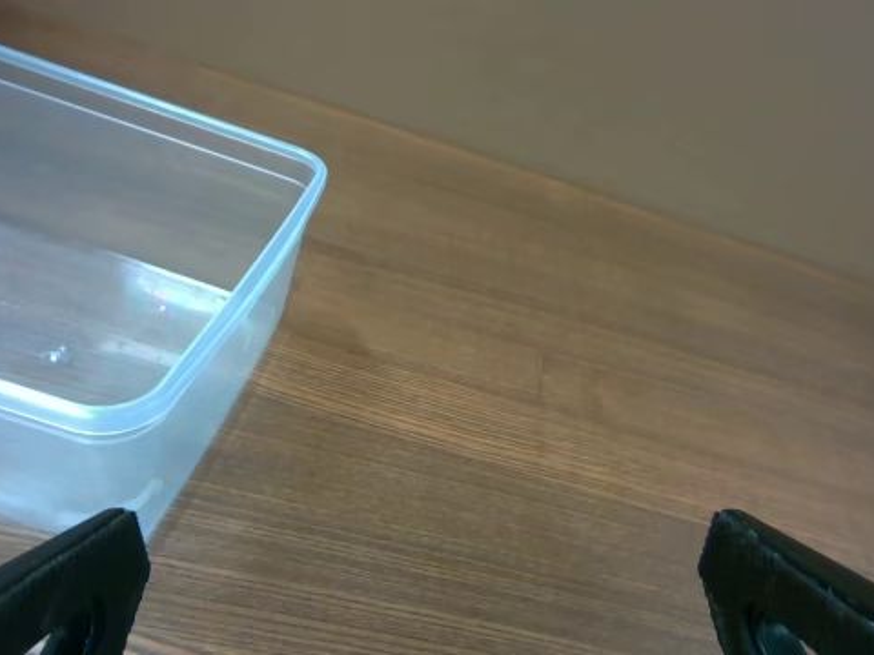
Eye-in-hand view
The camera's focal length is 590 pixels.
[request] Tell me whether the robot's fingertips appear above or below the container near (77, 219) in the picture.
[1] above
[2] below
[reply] 2
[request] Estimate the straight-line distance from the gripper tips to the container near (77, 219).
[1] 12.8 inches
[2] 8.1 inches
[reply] 1
